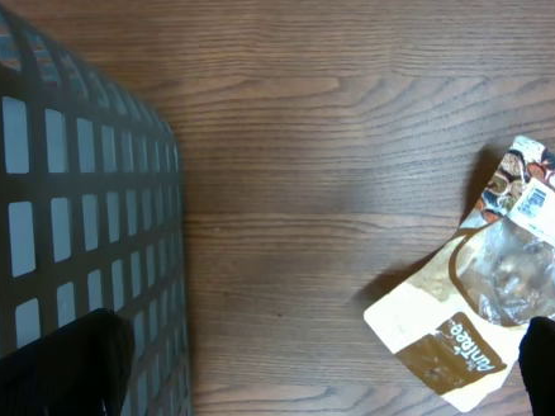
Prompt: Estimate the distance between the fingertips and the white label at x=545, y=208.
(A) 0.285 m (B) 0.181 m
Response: A

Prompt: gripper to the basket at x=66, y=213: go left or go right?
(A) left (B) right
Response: A

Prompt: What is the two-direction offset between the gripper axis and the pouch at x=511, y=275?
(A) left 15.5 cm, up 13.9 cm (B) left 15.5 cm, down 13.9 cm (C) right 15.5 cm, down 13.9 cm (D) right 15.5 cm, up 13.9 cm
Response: C

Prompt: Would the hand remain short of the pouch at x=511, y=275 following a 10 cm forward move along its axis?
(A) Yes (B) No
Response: A

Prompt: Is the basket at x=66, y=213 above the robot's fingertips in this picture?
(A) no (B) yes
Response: B

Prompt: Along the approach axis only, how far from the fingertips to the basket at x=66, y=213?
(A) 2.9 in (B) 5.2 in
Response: A

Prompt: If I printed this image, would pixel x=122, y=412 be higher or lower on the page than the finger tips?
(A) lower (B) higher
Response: A

